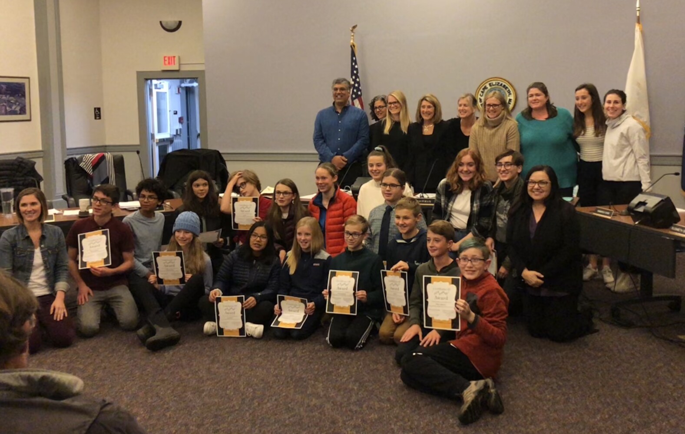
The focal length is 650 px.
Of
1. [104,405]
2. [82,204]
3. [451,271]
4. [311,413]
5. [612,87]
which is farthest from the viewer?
[612,87]

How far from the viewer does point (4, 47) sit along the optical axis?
794 cm

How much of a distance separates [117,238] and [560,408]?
116 inches

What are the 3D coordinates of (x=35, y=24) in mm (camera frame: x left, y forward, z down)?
(3925, 8297, -2471)

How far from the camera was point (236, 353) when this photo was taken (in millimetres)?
3867

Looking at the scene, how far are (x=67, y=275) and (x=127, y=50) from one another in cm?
622

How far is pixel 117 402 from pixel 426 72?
17.0ft

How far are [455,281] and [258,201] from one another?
81.1 inches

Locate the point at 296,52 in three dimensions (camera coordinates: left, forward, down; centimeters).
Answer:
(55, 777, -198)

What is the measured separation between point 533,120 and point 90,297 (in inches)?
136

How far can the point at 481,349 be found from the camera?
10.7ft

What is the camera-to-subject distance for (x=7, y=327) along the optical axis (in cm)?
120

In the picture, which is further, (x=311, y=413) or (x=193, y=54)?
(x=193, y=54)

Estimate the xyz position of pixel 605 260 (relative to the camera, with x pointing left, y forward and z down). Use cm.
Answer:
(-218, 537, 36)

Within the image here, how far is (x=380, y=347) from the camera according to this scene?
12.8ft

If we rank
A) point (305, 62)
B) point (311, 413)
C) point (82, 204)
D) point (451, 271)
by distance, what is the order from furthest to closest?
1. point (305, 62)
2. point (82, 204)
3. point (451, 271)
4. point (311, 413)

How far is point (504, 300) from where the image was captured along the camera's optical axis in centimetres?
333

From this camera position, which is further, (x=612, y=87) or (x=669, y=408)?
(x=612, y=87)

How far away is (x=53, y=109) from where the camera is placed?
847 centimetres

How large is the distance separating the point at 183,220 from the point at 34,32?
5.36 metres

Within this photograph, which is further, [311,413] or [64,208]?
[64,208]

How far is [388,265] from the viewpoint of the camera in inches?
161

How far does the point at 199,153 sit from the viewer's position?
6953mm
